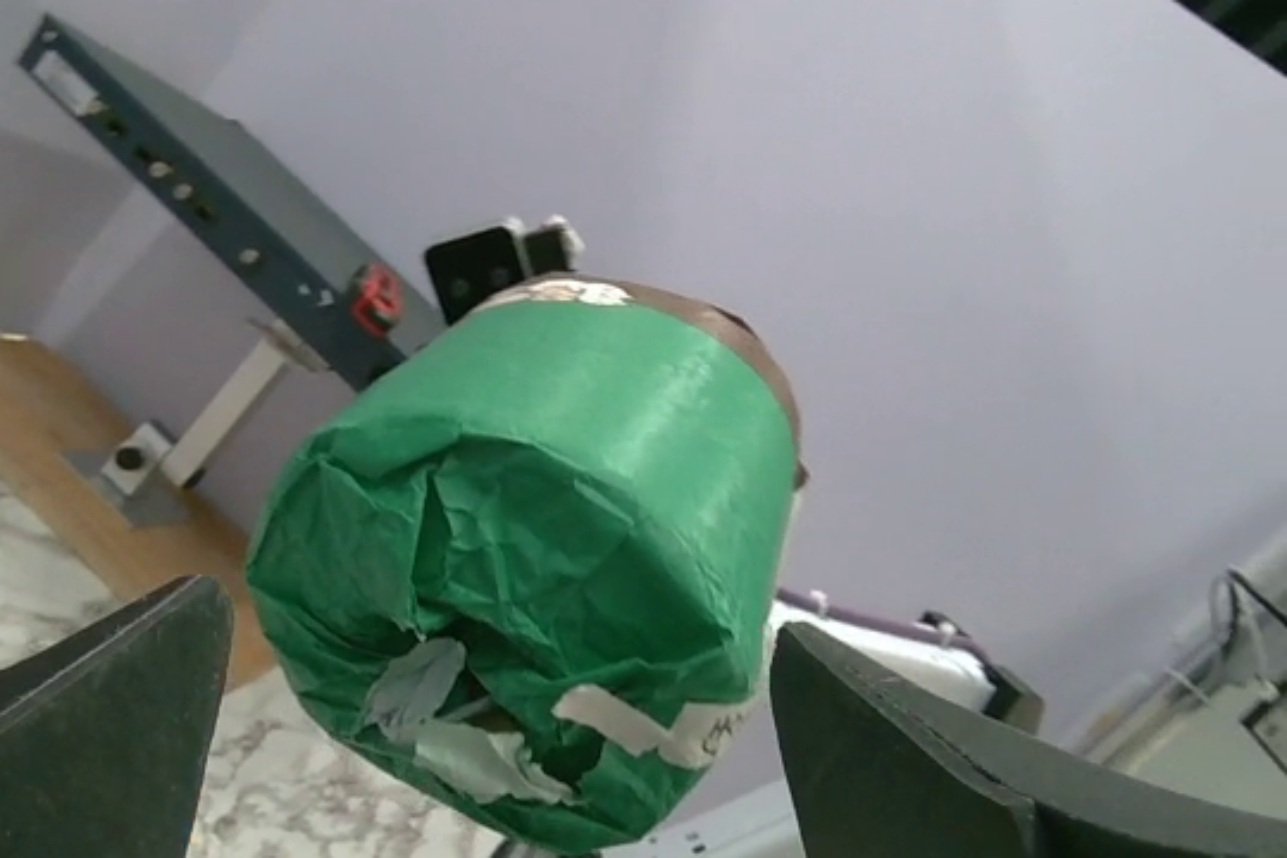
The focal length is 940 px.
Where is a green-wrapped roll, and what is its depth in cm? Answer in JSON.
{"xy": [515, 558], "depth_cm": 17.4}
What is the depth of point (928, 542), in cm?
82.7
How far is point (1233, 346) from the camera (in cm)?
75.9
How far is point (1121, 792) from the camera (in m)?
0.078
